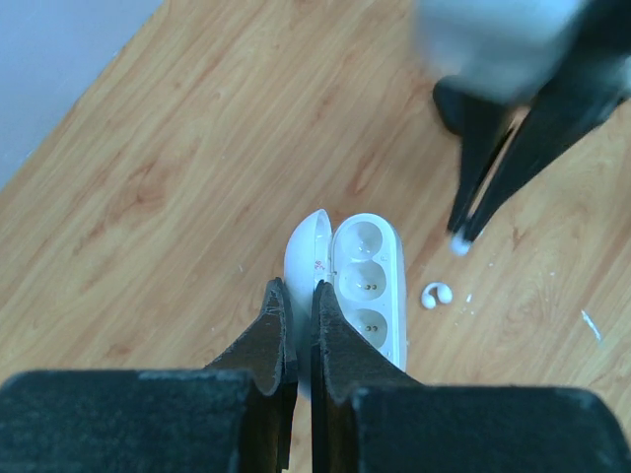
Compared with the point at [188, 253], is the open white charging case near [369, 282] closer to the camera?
Yes

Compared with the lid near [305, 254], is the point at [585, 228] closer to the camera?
No

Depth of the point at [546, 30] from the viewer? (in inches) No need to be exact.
4 inches

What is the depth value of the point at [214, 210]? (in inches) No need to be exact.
18 inches

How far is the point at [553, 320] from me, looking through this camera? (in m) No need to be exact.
0.38 metres

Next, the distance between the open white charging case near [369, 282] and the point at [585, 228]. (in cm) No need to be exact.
35 centimetres

